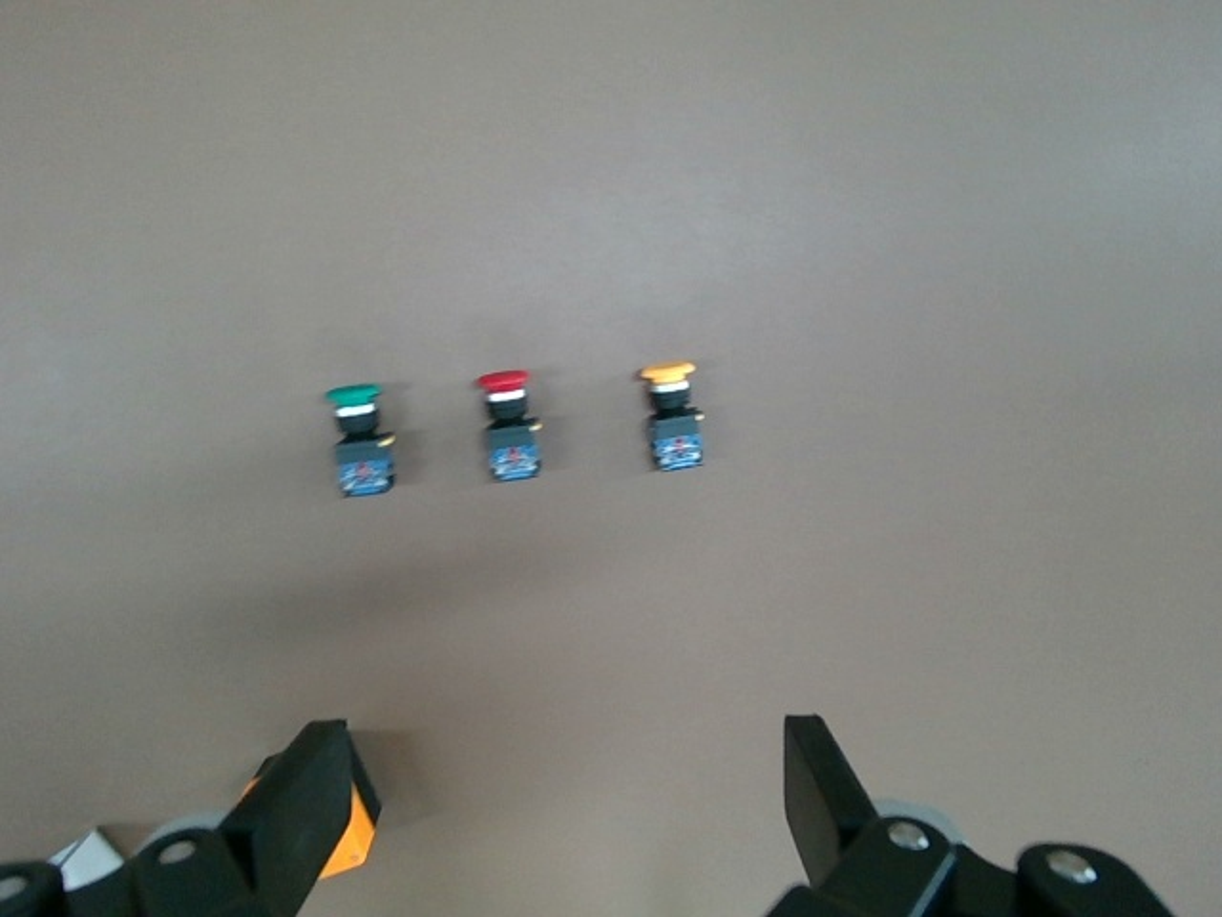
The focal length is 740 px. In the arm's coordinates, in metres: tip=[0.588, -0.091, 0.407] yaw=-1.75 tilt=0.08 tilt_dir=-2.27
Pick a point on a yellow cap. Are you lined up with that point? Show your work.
Yellow cap: pixel (659, 373)
Going straight down, the gripper lands at: (557, 455)
Offset right in the image ~ 0.076 m
Offset up in the image ~ 0.064 m
Image right, in the arm's axes = (cos(yaw), sin(yaw)) = (cos(-1.75), sin(-1.75)) = (-0.178, -0.984)
Image up, in the arm's axes = (-sin(yaw), cos(yaw)) = (0.984, -0.178)
Move = offset right * image right + offset up * image up = 0.076 * (-0.178, -0.984) + 0.064 * (0.984, -0.178) = (0.049, -0.086) m
Target = tip + move = (0.588, -0.091) + (0.049, -0.086) = (0.637, -0.177) m
Length of the move = sqrt(0.049**2 + (-0.086)**2) = 0.099 m
Lined up (within 0.02 m)? 0.099 >= 0.02, so no
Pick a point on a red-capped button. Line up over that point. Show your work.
Red-capped button: pixel (510, 381)
Going straight down, the gripper lands at: (557, 455)
Offset right in the image ~ -0.033 m
Offset up in the image ~ 0.059 m
Image right, in the arm's axes = (cos(yaw), sin(yaw)) = (cos(-1.75), sin(-1.75)) = (-0.178, -0.984)
Image up, in the arm's axes = (-sin(yaw), cos(yaw)) = (0.984, -0.178)
Move = offset right * image right + offset up * image up = -0.033 * (-0.178, -0.984) + 0.059 * (0.984, -0.178) = (0.064, 0.022) m
Target = tip + move = (0.588, -0.091) + (0.064, 0.022) = (0.652, -0.069) m
Length of the move = sqrt(0.064**2 + 0.022**2) = 0.068 m
Lined up before the move (within 0.02 m)? 0.068 >= 0.02, so no
